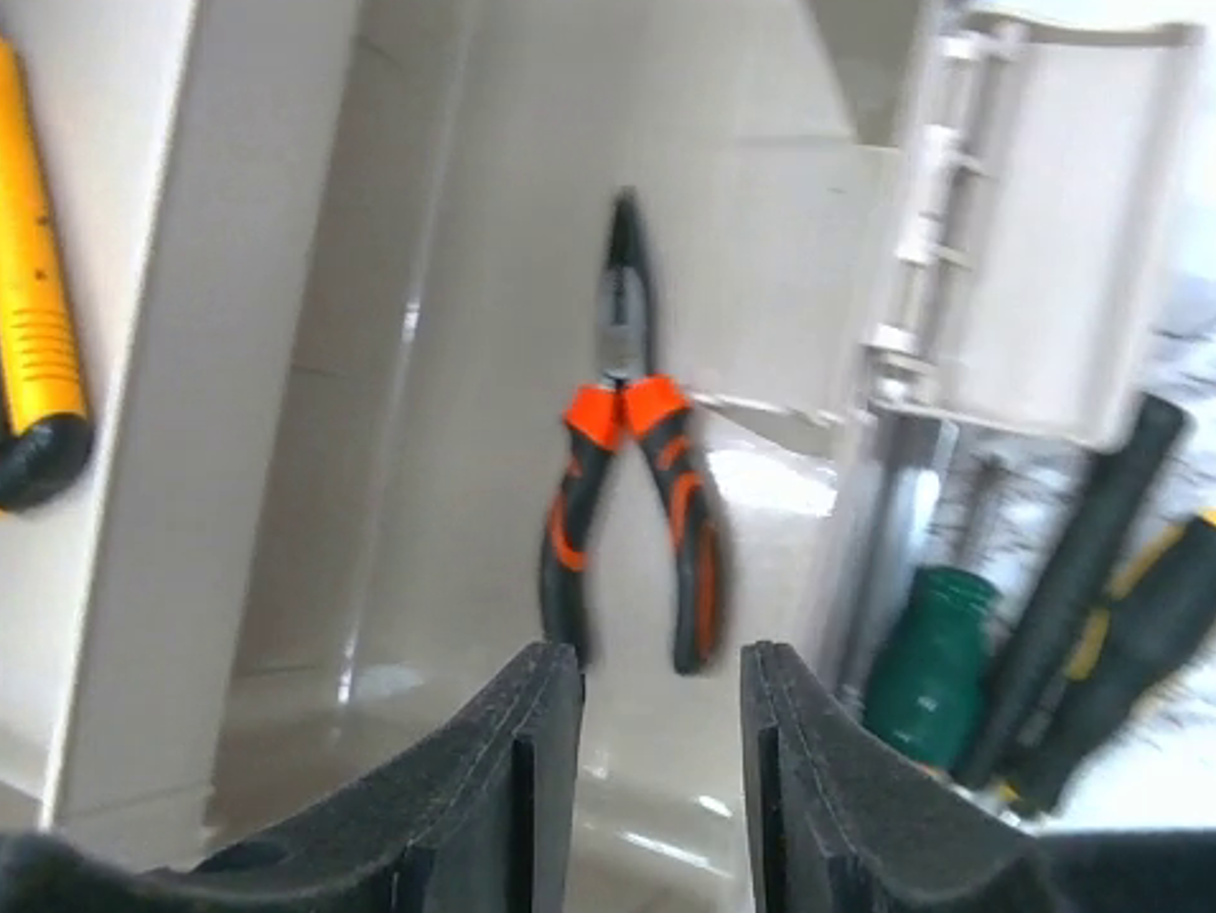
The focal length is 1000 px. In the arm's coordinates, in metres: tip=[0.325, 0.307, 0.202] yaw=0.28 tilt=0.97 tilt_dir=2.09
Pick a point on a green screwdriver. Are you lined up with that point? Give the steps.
Green screwdriver: pixel (924, 690)
Going straight down, the gripper lands at: (860, 628)
Error right in the image ≈ 0.021 m
Error up in the image ≈ -0.017 m
Image right, in the arm's axes = (cos(yaw), sin(yaw)) = (cos(0.28), sin(0.28)) = (0.961, 0.276)
Image up, in the arm's axes = (-sin(yaw), cos(yaw)) = (-0.276, 0.961)
Move = error right × image right + error up × image up = 0.021 × (0.961, 0.276) + (-0.017) × (-0.276, 0.961) = (0.025, -0.011) m
Goal = tip + move = (0.325, 0.307) + (0.025, -0.011) = (0.350, 0.296) m
Length of the move = √(0.025² + (-0.011)²) = 0.027 m
Lined up (within 0.02 m)? 0.027 ≥ 0.02, so no
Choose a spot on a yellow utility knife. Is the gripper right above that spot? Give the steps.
Yellow utility knife: pixel (24, 448)
Going straight down, the gripper lands at: (860, 628)
Error right in the image ≈ -0.182 m
Error up in the image ≈ 0.049 m
Image right, in the arm's axes = (cos(yaw), sin(yaw)) = (cos(0.28), sin(0.28)) = (0.961, 0.276)
Image up, in the arm's axes = (-sin(yaw), cos(yaw)) = (-0.276, 0.961)
Move = error right × image right + error up × image up = -0.182 × (0.961, 0.276) + 0.049 × (-0.276, 0.961) = (-0.188, -0.003) m
Goal = tip + move = (0.325, 0.307) + (-0.188, -0.003) = (0.137, 0.304) m
Length of the move = √((-0.188)² + (-0.003)²) = 0.188 m
Lined up (within 0.02 m)? 0.188 ≥ 0.02, so no
